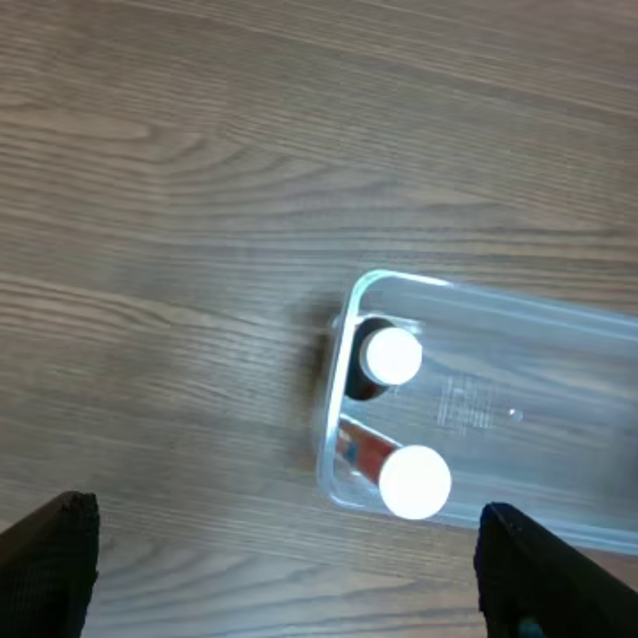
Q: Hey, how wide's the white cap seen at [415, 479]? Answer in mm. No need to be exact.
A: 34 millimetres
Q: Depth to the white cap seen at [415, 479], please. Answer in mm. No need to be exact.
A: 267 millimetres
